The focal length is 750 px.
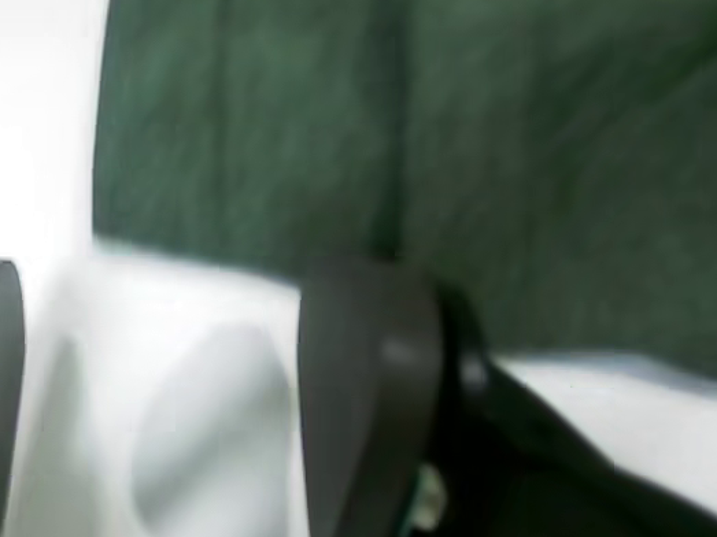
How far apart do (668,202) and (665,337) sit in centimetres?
2.7

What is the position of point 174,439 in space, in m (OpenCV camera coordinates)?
(-0.033, 0.031, 0.130)

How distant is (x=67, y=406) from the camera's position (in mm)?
127

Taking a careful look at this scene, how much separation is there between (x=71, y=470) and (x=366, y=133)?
85 mm

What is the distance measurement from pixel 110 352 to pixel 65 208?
1.21 inches

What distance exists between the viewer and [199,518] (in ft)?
0.426

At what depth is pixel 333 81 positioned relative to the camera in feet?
0.503

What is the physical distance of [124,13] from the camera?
0.147 metres

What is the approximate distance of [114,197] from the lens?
13.9 cm

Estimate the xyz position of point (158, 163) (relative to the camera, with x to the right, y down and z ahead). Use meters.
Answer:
(-0.039, -0.020, 0.143)

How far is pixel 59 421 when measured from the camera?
0.127m

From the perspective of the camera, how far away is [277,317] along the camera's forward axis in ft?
0.463

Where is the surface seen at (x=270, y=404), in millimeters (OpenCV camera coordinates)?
(-16, 25, 136)

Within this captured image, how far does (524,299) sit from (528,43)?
5.0 centimetres

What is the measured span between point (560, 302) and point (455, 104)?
0.043 m

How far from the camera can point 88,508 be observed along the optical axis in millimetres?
125

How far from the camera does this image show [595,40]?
166 millimetres
